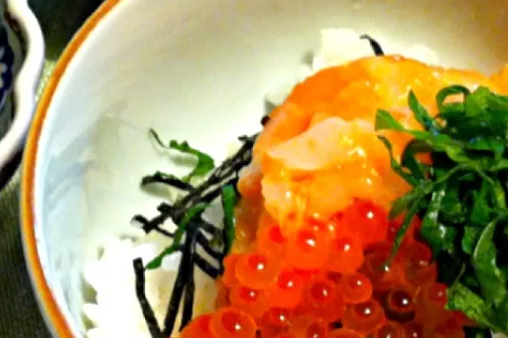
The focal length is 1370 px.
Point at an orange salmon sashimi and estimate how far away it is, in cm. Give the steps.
Position in the image: (345, 137)
Edges: (244, 203), (506, 66)
Apparent size = sqrt((506 - 244)^2 + (203 - 66)^2) = 296 px
Physical size: about 5.2 cm
Depth = focal length * physical size / apparent size = 1370 * 5.2 / 296 = 24.1 cm
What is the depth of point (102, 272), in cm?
24.9
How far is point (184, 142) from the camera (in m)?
0.28
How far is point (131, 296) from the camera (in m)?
0.25
